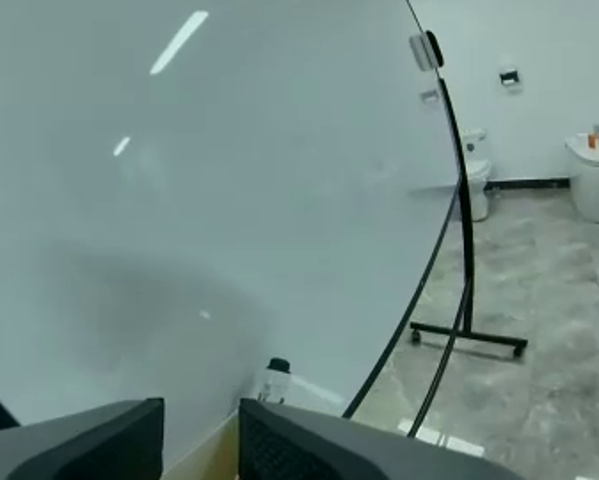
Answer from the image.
Give me the depth of the spot at <379, 191>.
0.339 metres

Length of the straight line joining the spot at <448, 328> and the spot at <379, 191>?
1.357 metres

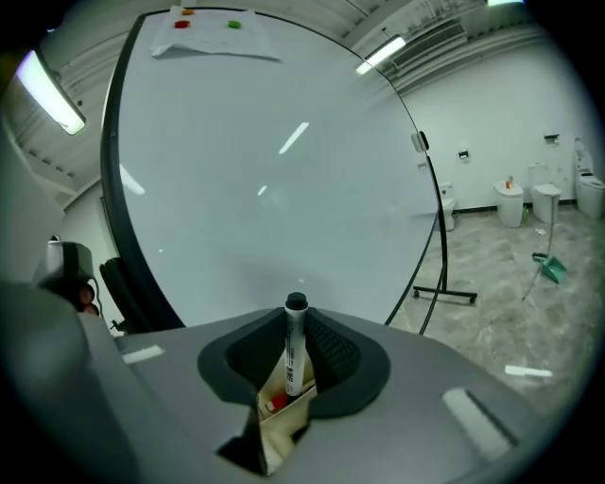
Give me the depth of the spot at <336, 206>.
0.182 metres

Length of the straight line joining the spot at <240, 178> and the spot at <423, 310>?
1.523 metres

